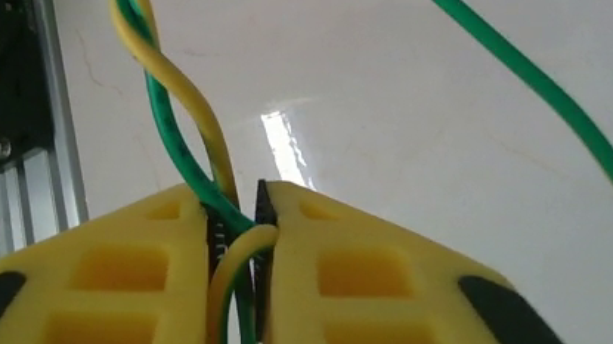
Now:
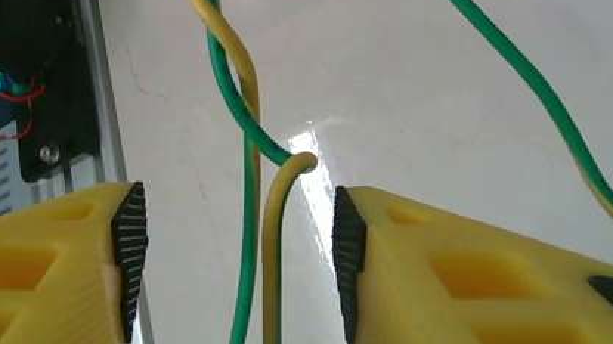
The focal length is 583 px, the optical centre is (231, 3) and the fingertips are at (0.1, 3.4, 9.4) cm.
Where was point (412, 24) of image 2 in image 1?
[379, 13]
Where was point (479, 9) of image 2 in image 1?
out of view
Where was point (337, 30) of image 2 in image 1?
[300, 16]
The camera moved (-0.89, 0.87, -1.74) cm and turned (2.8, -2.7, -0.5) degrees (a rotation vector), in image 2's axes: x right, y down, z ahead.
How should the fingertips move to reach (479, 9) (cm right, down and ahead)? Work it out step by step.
In image 1: out of view, so can't triangulate
Estimated depth: about 26.3 cm
Right of the camera = (x - centre x) * depth / focal length = (479 - 231) * 26.3 / 583 = 11.2 cm
Down from the camera = (y - centre y) * depth / focal length = (9 - 3) * 26.3 / 583 = 0.3 cm
Offset = (right, down, depth) - fingertips = (11.2, 0.3, 26.3) - (0.1, 3.4, 9.4) = (11.1, -3.1, 16.9) cm
Is that point where the fingertips would close? no
